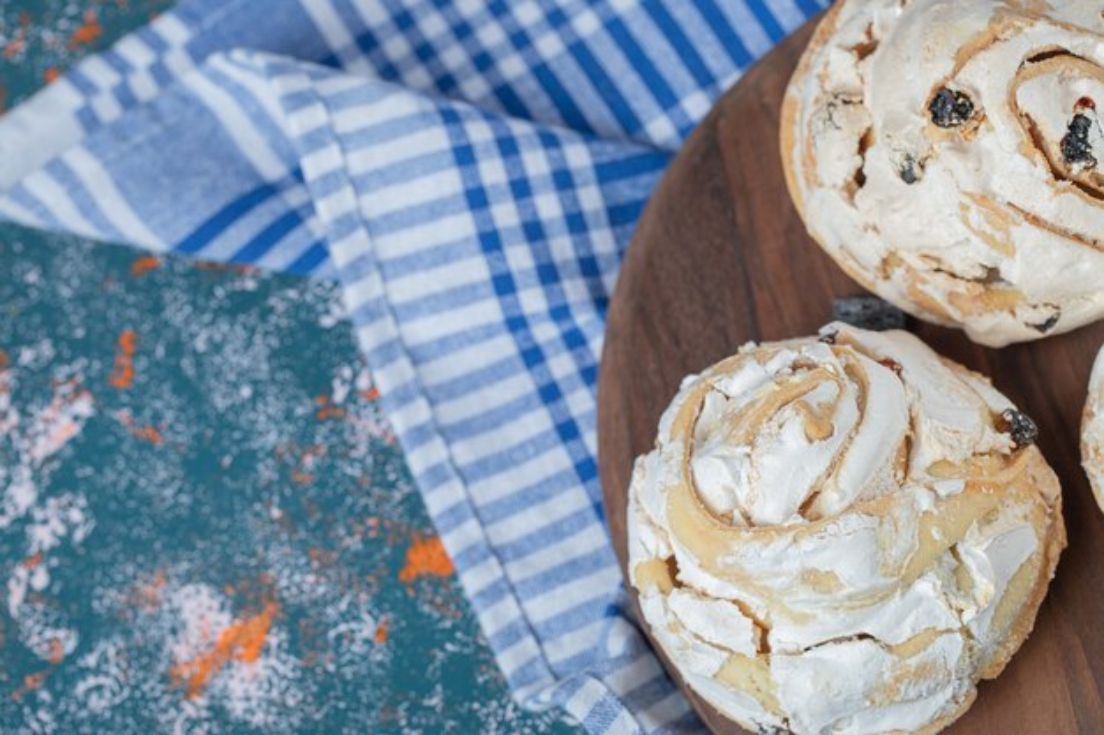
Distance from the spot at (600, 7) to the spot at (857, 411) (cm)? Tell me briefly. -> Between the spot at (857, 411) and the spot at (600, 7), the distance is 13.4cm.
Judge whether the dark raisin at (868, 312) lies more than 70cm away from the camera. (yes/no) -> No
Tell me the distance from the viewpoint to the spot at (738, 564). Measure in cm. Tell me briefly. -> Seen from the camera, the spot at (738, 564) lies at a depth of 36.7cm.
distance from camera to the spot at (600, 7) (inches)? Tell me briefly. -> From the viewpoint of this photo, the spot at (600, 7) is 18.4in away.
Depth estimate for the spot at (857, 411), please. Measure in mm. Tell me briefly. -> Seen from the camera, the spot at (857, 411) lies at a depth of 371mm.
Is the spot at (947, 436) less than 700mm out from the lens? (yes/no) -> Yes
